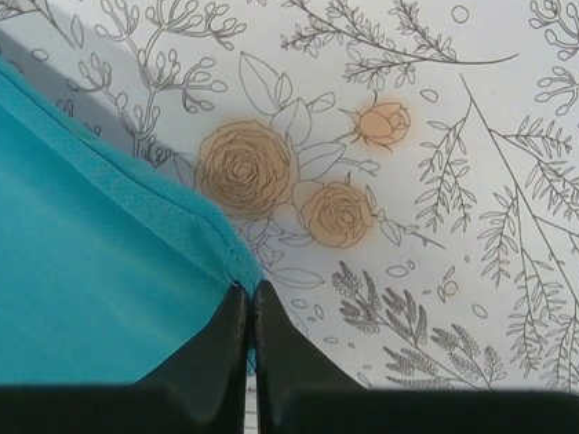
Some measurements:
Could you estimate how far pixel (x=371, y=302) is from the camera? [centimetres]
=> About 23 cm
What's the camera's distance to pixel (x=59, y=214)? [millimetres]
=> About 202 mm
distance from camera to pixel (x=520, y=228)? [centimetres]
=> About 22 cm
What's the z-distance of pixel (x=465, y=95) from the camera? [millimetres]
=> About 209 mm
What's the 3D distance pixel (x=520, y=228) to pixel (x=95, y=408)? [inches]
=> About 9 in
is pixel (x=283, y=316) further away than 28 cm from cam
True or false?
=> False
